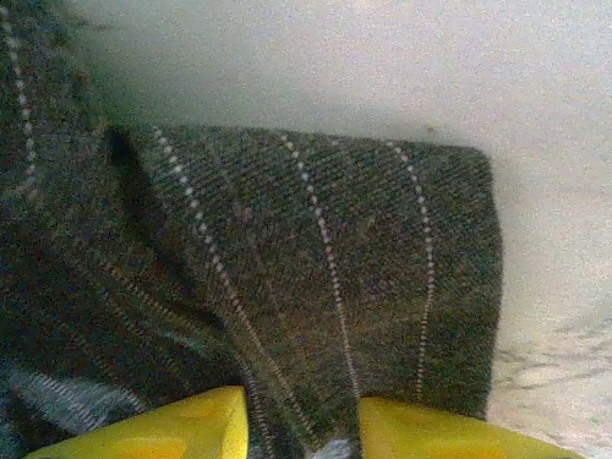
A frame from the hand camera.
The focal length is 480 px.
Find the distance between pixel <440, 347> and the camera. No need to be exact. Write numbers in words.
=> seventy-five millimetres
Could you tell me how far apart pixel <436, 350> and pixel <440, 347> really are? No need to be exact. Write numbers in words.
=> one millimetre
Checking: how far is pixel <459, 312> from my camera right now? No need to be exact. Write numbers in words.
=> seventy-one millimetres
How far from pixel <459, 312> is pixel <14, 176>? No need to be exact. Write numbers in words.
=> sixty-five millimetres
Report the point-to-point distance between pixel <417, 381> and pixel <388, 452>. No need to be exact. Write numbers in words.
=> thirteen millimetres
